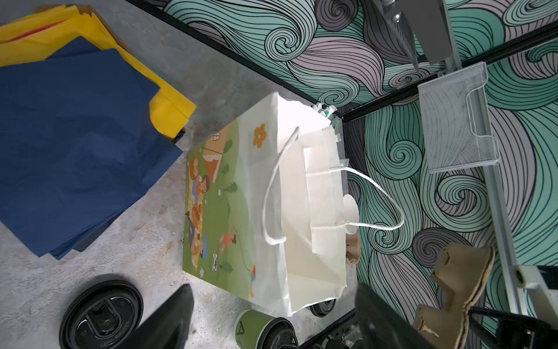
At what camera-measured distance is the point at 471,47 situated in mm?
569

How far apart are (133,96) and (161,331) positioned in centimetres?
33.7

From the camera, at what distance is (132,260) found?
318 mm

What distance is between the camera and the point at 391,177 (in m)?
0.773

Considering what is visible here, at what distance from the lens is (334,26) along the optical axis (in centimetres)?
49.8

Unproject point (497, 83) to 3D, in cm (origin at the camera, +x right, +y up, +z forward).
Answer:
(66.1, 26.8, 58.1)

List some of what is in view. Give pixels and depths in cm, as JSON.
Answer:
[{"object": "loose black lid", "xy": [101, 314], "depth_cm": 26.6}]

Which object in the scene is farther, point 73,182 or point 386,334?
point 73,182

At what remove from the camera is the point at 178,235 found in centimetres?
36.8

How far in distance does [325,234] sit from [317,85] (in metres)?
0.594

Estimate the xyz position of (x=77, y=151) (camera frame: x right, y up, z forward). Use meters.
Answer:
(-0.245, 0.033, 0.242)

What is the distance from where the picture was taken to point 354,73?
67.3cm

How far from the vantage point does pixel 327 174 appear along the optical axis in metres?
0.276

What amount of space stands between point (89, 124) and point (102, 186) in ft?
0.267

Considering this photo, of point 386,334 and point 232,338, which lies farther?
point 232,338

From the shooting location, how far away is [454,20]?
488 millimetres

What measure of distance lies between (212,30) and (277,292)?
21.97 inches

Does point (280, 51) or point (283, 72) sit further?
point (283, 72)
